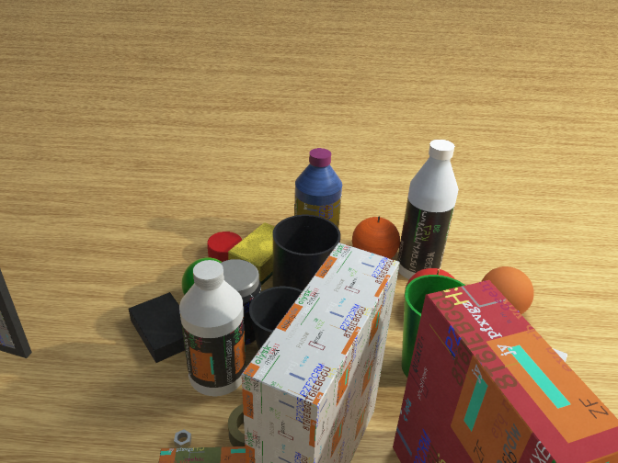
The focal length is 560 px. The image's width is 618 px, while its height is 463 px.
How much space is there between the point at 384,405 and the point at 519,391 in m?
0.265

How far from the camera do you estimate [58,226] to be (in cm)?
86.8

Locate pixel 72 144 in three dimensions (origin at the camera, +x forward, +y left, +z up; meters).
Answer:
(1.084, 0.462, 0.169)

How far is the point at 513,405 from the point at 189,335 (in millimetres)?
329

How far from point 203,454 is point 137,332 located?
215mm

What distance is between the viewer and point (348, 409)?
46.8 centimetres

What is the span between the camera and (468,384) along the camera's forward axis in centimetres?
41.8

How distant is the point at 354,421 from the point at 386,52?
4.169 ft

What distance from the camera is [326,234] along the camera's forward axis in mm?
737

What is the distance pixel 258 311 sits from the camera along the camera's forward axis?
0.650 m

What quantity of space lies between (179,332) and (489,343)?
0.386m

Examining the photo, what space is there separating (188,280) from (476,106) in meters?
0.877

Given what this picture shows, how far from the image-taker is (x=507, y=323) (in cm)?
43.2

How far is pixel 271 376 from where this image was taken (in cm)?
38.4

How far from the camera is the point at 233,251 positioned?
2.544 feet

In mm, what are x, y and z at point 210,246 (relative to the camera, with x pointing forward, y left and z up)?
(798, 142, -22)

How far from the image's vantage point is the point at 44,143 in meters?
1.083

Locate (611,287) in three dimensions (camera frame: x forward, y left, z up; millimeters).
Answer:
(801, -425, -80)
